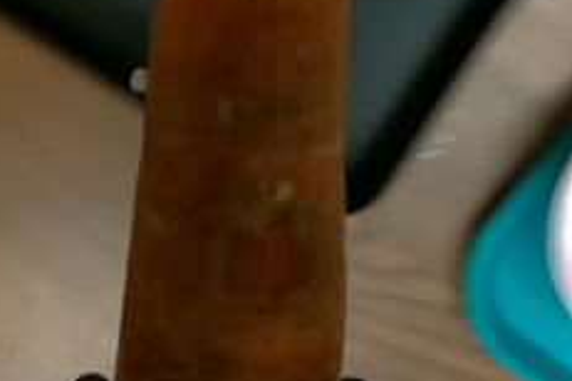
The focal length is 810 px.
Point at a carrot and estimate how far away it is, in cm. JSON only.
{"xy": [231, 332], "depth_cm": 7.8}
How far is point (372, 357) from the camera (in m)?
0.38
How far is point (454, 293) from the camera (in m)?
0.37
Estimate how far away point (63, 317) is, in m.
0.39
